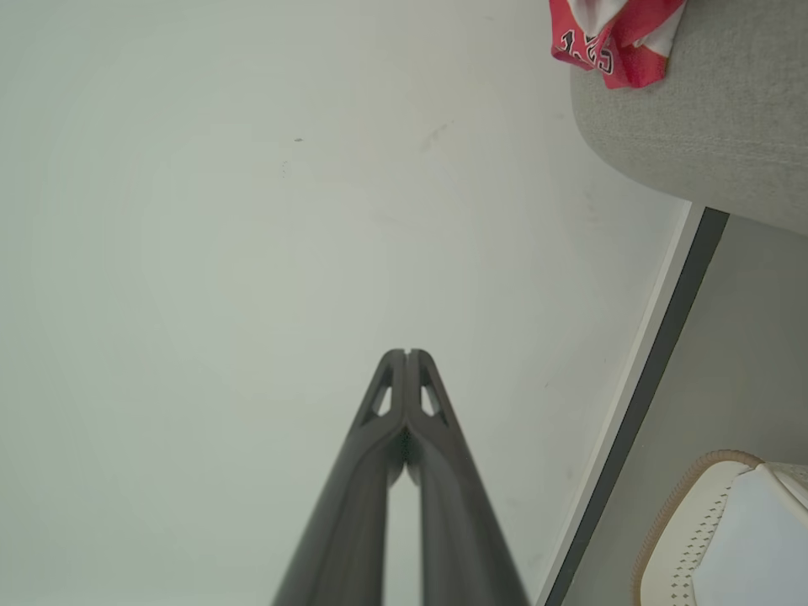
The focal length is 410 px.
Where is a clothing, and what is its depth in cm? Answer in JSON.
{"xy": [615, 34], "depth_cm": 22.0}
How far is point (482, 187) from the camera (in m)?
0.542
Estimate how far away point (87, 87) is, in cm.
46.0
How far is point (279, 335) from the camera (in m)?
0.616
